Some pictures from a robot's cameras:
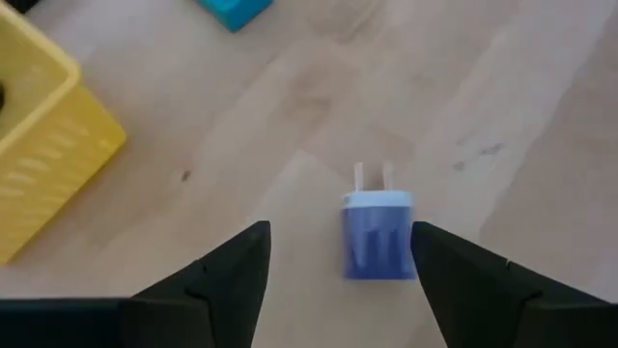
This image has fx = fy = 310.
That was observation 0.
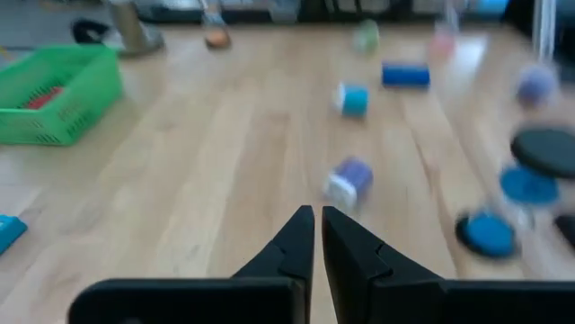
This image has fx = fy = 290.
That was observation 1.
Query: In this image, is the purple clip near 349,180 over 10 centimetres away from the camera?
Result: yep
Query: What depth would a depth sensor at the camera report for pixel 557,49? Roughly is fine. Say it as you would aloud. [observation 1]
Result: forty-eight centimetres
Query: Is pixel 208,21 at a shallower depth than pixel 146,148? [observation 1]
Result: nope
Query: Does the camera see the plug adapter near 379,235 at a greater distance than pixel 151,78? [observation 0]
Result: nope
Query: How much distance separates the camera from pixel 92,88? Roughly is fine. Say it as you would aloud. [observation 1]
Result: thirty-six centimetres
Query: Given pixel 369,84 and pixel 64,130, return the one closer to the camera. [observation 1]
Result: pixel 64,130
